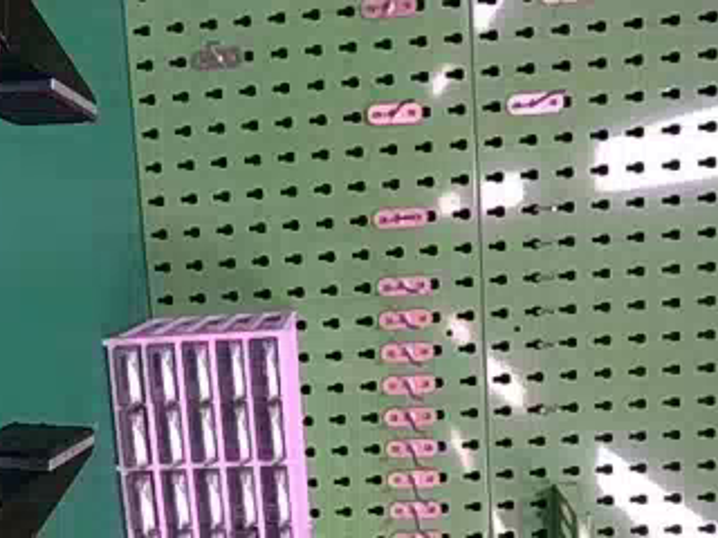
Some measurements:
How much distance lies between pixel [301, 216] and pixel [490, 57], point to point (cm)?
The direct distance between pixel [301, 216] and pixel [490, 57] works out to 34.9 centimetres.

Relative to the camera, is pixel [573, 516] nearer than pixel [79, 267]? Reply YES or NO.
NO

Range to pixel [490, 57] (cm)?
Pixel [490, 57] sits 70.2 centimetres from the camera.

